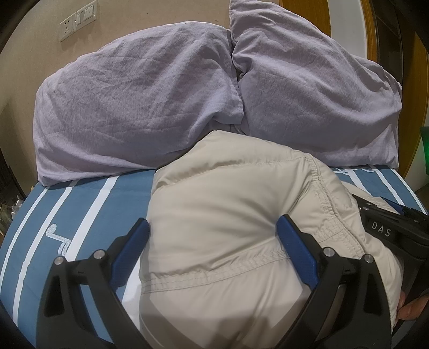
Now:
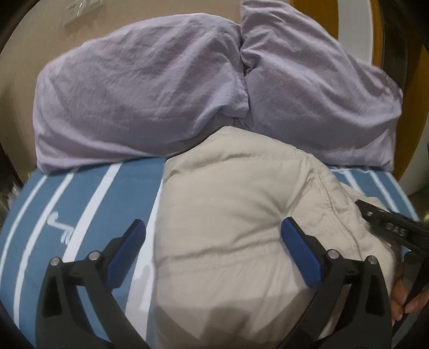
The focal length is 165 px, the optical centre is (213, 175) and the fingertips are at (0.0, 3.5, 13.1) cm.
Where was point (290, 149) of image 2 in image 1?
[286, 151]
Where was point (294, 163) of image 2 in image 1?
[290, 165]
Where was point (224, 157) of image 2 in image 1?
[212, 165]
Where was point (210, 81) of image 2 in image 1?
[203, 89]
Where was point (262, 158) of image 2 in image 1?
[254, 164]
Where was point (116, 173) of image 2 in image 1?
[113, 186]
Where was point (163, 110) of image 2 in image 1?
[156, 121]
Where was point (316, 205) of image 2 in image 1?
[316, 208]
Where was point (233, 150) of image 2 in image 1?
[221, 157]
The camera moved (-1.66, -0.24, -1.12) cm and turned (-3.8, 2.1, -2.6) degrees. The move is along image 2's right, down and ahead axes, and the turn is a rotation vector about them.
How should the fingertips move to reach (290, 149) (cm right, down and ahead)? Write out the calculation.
Same point in image 1: (286, 151)
Lens distortion: too large to triangulate
Depth by eye ≈ 14.4 cm
Right of the camera ≈ 7.3 cm
Down from the camera ≈ -2.4 cm
Offset = (right, down, depth) − fingertips = (7.3, -2.4, 14.4) − (0.0, 3.5, 13.1) = (7.3, -5.9, 1.3) cm
Would the fingertips close on that exact spot? no
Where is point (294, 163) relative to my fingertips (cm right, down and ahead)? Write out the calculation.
Same point in image 1: (290, 165)
Lens distortion: too large to triangulate
Depth by eye ≈ 13.3 cm
Right of the camera ≈ 7.1 cm
Down from the camera ≈ -1.1 cm
Offset = (right, down, depth) − fingertips = (7.1, -1.1, 13.3) − (0.0, 3.5, 13.1) = (7.1, -4.6, 0.2) cm
Would the fingertips close on that exact spot? no
